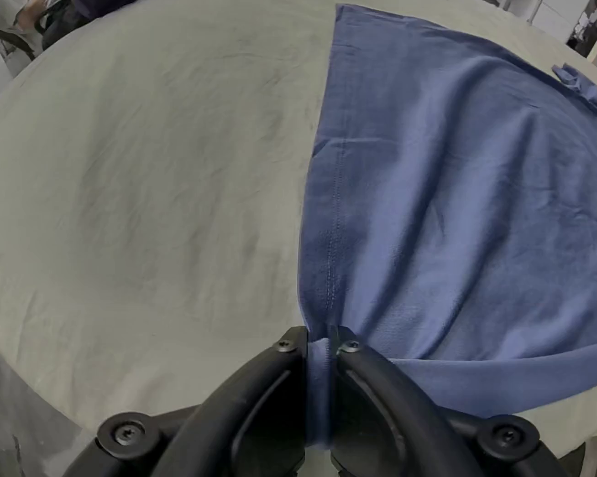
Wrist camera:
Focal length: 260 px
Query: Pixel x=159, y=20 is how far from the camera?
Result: 30 centimetres from the camera.
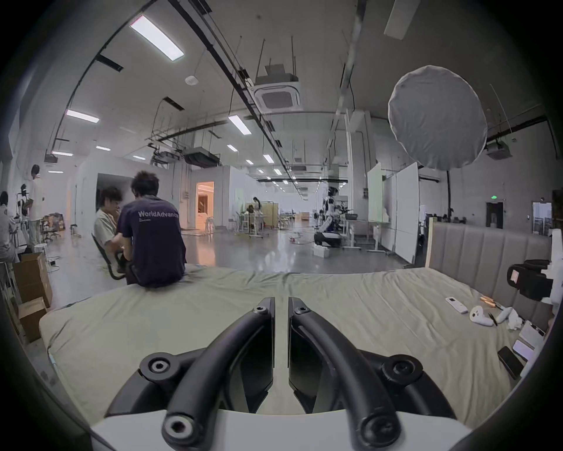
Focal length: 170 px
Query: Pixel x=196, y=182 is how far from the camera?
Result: 693 centimetres from the camera.
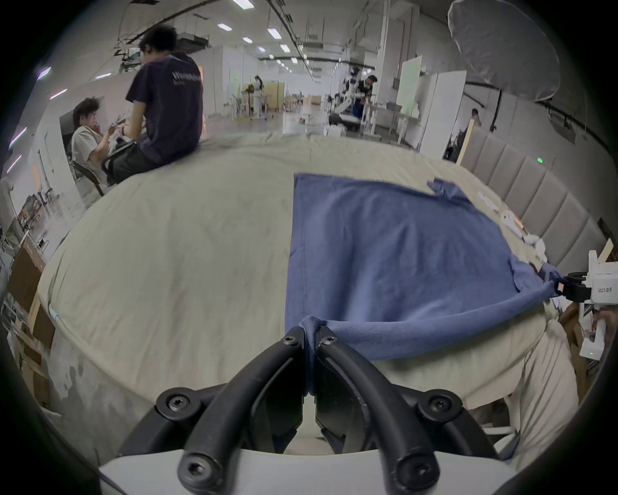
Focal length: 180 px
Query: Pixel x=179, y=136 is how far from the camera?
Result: 53 centimetres from the camera.
